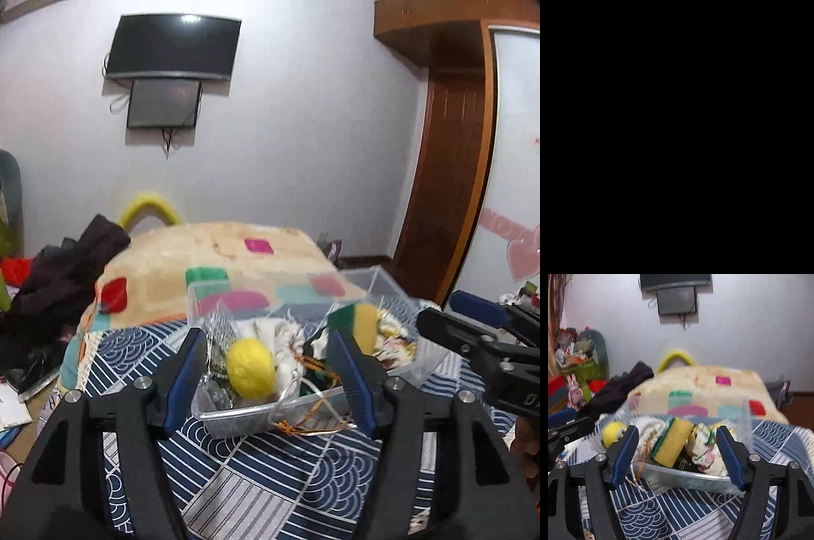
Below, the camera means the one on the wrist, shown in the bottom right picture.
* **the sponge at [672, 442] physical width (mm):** 30
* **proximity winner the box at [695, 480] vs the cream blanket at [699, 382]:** box
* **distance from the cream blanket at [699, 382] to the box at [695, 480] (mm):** 616
